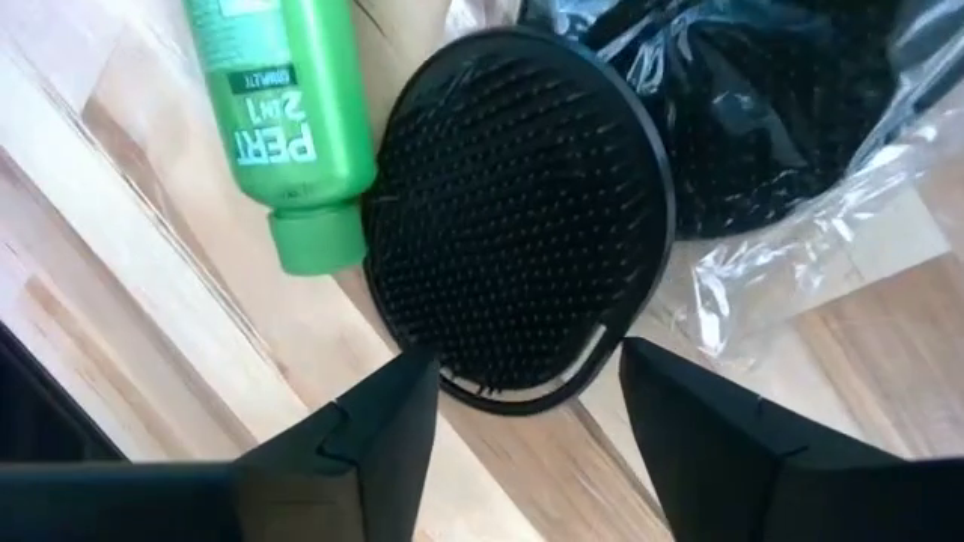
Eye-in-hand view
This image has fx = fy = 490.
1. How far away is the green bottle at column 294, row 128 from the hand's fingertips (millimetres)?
about 72 millimetres
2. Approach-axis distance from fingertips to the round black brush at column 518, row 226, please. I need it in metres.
about 0.006 metres
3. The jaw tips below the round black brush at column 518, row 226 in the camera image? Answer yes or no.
yes
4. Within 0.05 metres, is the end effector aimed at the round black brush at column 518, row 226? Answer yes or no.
yes
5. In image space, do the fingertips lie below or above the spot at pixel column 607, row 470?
above
